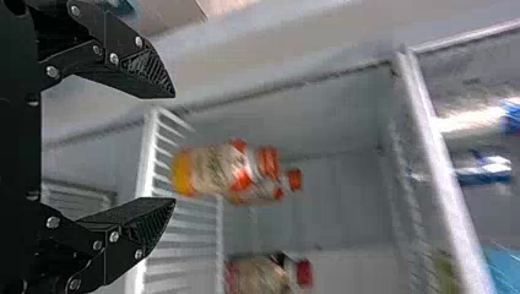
How wide is the bottle near <217, 168>, so I know how far to open the claw? No need to be exact. -> ~6 cm
Give the true size of the bottle near <217, 168> along its longest axis. No need to be exact. -> ~13 cm
How far into the scene is the bottle near <217, 168>, counting from the camera? No need to be exact. -> ~31 cm
